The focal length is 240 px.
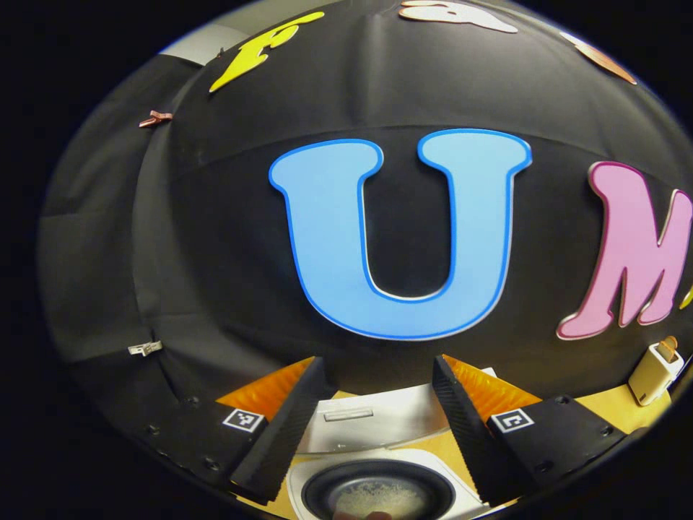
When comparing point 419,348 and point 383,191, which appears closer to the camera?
point 383,191

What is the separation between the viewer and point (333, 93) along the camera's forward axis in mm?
239

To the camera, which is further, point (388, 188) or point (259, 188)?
point (259, 188)

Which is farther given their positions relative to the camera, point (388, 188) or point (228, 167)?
point (228, 167)

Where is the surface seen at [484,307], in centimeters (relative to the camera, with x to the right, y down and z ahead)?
(17.5, 6.9, 25.3)

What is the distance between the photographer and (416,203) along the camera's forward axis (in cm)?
24.9

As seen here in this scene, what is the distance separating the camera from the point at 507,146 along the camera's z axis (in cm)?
18.2

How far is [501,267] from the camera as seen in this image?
9.08 inches

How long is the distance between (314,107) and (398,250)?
25.6cm

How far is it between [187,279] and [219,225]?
0.709 feet

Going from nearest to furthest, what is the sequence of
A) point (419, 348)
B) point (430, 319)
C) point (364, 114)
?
1. point (364, 114)
2. point (430, 319)
3. point (419, 348)

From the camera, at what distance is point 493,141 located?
0.188 metres

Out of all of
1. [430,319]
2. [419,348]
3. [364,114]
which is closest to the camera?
[364,114]

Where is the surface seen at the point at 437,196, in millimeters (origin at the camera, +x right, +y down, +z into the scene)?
(100, -82, 237)

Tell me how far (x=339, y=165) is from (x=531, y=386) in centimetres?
54.7

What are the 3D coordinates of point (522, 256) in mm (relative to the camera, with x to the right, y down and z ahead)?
(207, -7, 217)

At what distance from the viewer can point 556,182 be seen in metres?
0.170

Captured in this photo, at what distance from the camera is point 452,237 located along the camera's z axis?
0.244m

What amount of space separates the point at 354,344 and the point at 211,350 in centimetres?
42.2

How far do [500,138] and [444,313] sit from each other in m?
0.258

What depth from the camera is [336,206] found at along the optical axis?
0.283 meters

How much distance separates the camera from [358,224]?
0.923 ft

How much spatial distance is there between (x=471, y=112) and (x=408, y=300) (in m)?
0.282
